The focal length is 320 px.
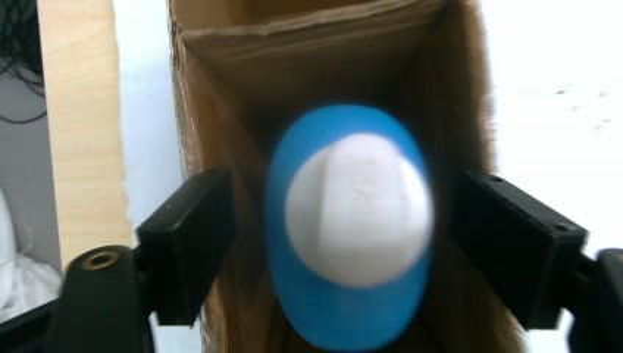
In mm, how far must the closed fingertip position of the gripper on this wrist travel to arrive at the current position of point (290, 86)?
69

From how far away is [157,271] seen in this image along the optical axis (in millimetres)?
67

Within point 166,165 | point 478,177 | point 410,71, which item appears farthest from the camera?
point 166,165

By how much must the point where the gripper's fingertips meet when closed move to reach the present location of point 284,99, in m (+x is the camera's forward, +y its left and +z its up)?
(0.057, 0.024, 0.049)

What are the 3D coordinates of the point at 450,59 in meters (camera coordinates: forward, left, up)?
(0.113, -0.049, 0.042)

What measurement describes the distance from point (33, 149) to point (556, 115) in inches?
53.44

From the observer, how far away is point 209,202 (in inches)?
3.22

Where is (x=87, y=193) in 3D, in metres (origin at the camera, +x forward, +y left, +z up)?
(0.299, 0.212, -0.016)

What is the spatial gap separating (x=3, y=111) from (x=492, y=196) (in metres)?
1.455

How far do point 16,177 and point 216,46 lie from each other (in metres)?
1.313

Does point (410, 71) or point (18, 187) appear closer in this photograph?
point (410, 71)

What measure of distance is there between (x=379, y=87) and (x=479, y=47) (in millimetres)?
79

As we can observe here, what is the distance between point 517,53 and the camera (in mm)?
259

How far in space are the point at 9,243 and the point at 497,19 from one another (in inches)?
53.45

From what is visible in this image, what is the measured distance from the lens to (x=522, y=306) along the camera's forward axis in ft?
0.231

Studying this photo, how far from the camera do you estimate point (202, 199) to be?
7.8 cm

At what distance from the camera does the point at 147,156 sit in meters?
0.284

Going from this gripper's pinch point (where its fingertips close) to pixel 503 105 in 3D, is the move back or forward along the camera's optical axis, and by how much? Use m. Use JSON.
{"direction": "forward", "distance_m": 0.143}

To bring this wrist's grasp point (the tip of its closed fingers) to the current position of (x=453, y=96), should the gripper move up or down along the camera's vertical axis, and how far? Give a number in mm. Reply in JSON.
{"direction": "up", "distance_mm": 36}

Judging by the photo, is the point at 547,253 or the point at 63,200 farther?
the point at 63,200

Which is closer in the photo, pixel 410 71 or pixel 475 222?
pixel 475 222

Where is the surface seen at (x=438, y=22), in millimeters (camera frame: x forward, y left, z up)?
(117, -47, 57)

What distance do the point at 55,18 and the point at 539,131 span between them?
45.1 centimetres

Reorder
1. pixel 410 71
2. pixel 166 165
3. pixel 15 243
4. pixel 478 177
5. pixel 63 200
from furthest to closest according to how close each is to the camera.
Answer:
1. pixel 15 243
2. pixel 63 200
3. pixel 166 165
4. pixel 410 71
5. pixel 478 177

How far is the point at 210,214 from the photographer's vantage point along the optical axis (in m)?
0.082

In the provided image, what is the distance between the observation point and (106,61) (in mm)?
299

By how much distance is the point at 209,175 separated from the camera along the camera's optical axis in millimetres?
90
